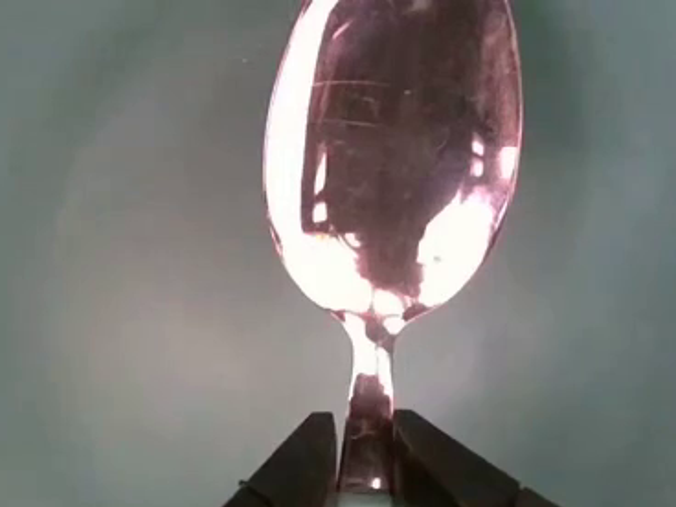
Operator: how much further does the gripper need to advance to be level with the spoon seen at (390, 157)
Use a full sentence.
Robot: For the fingertips to be even with the spoon seen at (390, 157), the arm must advance 0.6 centimeters.
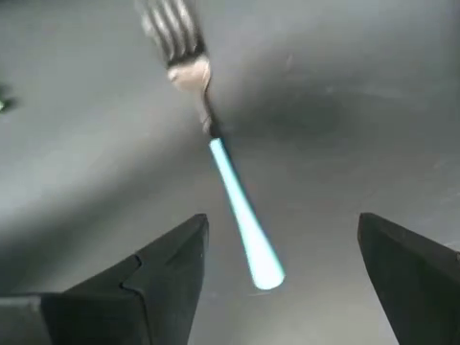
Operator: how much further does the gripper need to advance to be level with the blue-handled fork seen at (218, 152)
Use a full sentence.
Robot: For the fingertips to be even with the blue-handled fork seen at (218, 152), the arm must advance 9.5 centimeters.
